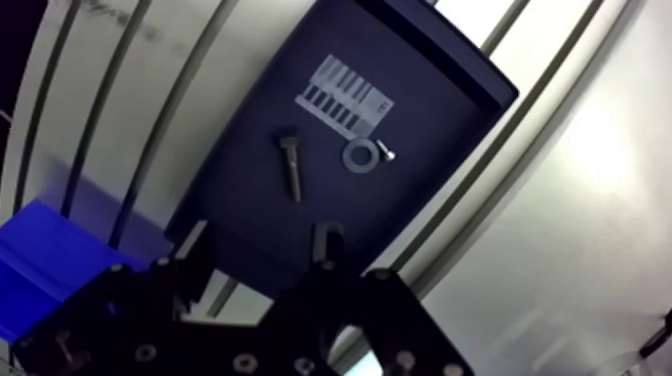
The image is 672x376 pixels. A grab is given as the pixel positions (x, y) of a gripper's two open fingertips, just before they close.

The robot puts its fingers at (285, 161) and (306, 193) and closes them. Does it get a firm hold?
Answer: No

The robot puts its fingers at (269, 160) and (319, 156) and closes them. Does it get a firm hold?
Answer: Yes

